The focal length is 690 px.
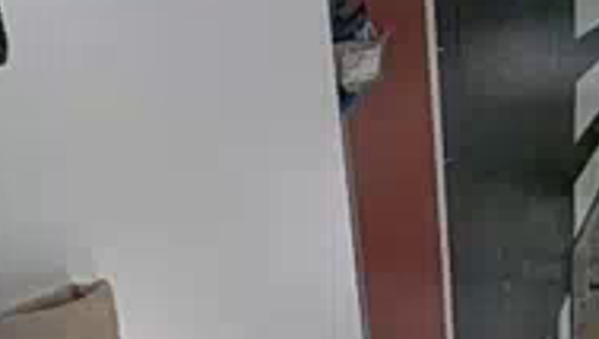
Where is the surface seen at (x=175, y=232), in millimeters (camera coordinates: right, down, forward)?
(-73, 38, 405)

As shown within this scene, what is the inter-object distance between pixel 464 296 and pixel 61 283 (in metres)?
3.542

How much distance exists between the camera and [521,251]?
4701 millimetres

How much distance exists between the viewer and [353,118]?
2.504 m

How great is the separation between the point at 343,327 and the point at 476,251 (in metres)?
3.403

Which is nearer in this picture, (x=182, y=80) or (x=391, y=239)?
(x=182, y=80)

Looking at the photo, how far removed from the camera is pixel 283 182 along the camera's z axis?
504 millimetres

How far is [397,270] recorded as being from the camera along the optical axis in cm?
287.1

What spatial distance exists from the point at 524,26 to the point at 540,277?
1.900 meters

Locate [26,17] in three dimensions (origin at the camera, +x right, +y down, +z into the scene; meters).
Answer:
(-0.124, -0.068, 0.316)

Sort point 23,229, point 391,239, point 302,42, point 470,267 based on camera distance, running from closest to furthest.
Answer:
point 23,229 → point 302,42 → point 391,239 → point 470,267

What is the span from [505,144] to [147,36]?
4.137 metres

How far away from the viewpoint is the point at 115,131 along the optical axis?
0.364m

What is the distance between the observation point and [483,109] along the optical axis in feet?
12.737

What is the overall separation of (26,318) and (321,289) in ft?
0.982

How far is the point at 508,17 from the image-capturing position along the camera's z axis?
13.975 feet

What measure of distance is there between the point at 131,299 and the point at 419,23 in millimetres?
2823

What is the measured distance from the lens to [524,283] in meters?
4.852

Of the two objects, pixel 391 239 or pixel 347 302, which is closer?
pixel 347 302

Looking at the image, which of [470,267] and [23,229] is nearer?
[23,229]

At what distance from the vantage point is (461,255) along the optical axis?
3581mm

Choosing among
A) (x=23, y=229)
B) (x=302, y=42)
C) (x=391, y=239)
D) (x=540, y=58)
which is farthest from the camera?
(x=540, y=58)

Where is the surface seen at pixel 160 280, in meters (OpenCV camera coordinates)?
(-0.081, 0.065, 0.394)
